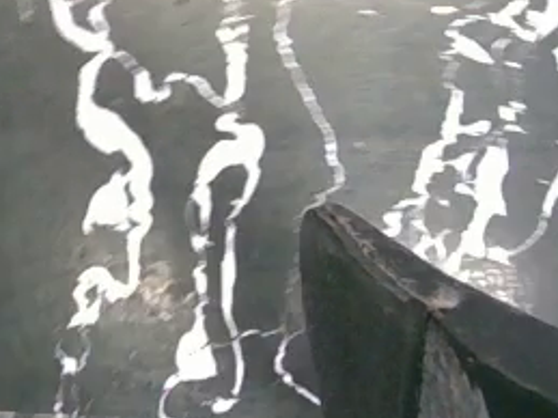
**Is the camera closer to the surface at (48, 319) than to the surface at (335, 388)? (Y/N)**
N

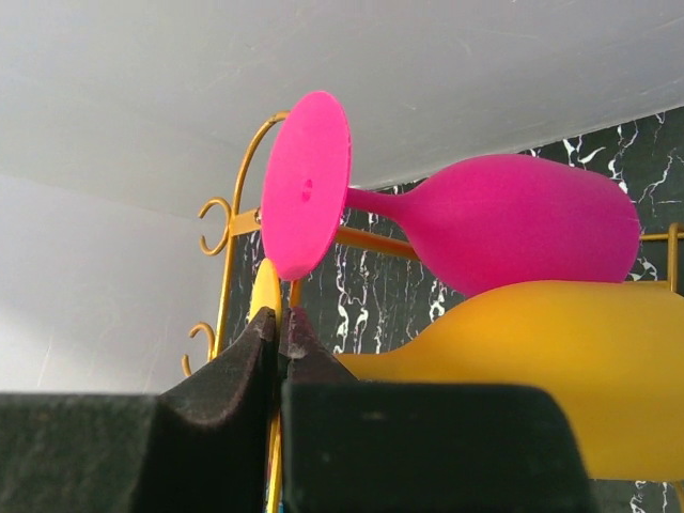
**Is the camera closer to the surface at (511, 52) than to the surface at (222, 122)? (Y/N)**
Y

